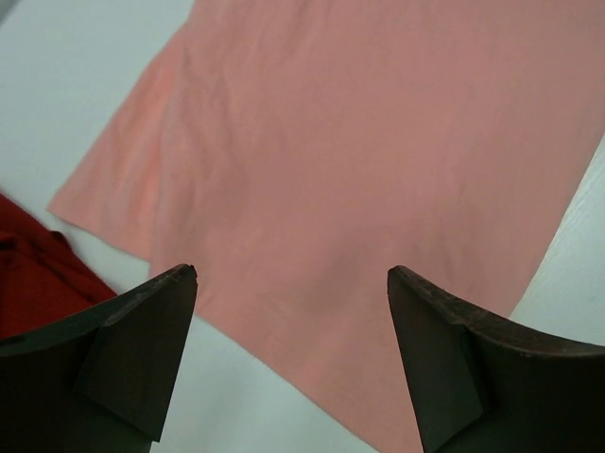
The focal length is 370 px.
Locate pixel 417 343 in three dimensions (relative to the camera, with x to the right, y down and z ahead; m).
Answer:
(0.034, 0.034, 0.112)

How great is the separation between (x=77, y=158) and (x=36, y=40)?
0.144 meters

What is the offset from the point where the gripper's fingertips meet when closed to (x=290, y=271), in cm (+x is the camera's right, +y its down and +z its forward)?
(-0.7, 1.8, 17.3)

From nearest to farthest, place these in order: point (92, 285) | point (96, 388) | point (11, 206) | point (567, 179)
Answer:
point (96, 388) → point (567, 179) → point (92, 285) → point (11, 206)

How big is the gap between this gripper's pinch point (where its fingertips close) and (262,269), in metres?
0.180

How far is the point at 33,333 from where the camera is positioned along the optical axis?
8.4 centimetres

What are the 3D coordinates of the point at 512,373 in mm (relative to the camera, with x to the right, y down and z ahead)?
(34, 23, 61)

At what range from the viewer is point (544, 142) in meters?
0.303

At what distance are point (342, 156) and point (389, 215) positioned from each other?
67mm

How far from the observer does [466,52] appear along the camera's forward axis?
0.321 metres

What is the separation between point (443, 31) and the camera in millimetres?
326

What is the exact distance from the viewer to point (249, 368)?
0.318 metres

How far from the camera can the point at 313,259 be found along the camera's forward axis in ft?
1.054

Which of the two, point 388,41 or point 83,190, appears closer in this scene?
point 388,41

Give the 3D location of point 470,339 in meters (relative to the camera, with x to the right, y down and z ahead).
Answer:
(0.034, 0.022, 0.077)

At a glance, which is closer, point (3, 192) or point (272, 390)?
point (272, 390)

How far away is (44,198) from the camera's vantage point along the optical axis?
0.364m

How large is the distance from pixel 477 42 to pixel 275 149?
201mm

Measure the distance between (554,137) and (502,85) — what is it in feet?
0.201

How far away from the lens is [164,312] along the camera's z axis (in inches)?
4.73

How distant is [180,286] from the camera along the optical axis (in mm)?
135

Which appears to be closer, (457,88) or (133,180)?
(457,88)

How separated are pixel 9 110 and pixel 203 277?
0.913 feet

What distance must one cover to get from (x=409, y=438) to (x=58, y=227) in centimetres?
37.2

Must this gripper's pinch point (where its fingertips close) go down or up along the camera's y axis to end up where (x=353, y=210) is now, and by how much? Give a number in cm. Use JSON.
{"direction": "up", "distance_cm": 3.4}

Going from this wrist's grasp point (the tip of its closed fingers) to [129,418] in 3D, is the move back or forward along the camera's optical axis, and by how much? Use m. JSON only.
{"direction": "back", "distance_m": 0.054}

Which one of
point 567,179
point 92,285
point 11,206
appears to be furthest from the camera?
point 11,206
